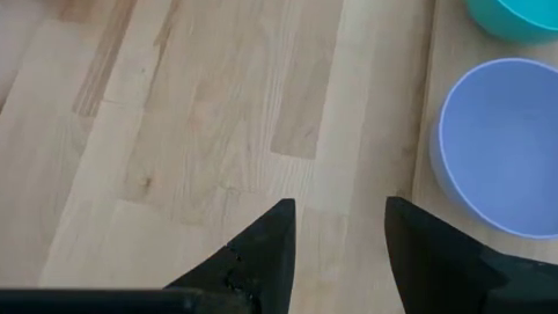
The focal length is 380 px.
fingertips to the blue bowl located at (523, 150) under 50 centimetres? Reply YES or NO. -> YES.
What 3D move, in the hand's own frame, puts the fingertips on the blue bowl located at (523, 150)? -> Right 19.7 centimetres / down 6.8 centimetres / forward 23.3 centimetres.
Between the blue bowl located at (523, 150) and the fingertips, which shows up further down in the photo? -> The fingertips.
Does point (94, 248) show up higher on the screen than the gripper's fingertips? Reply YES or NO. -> NO.
